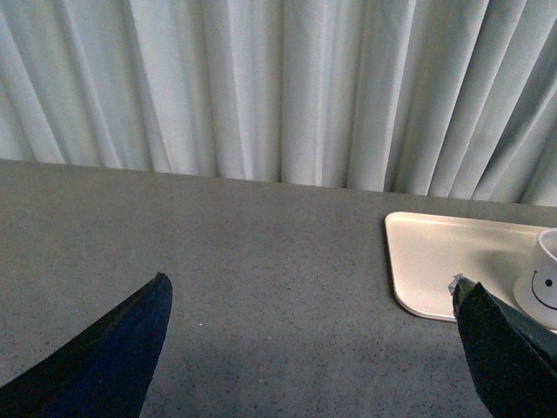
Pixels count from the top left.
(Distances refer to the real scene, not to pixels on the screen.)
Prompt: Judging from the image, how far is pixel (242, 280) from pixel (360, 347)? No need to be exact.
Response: Roughly 17cm

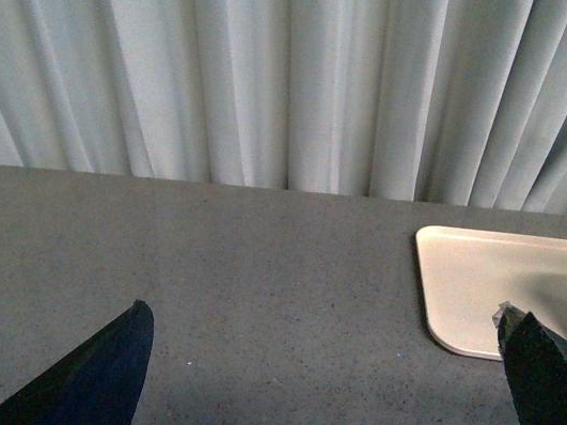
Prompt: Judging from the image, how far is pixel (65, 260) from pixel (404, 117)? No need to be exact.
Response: Roughly 49cm

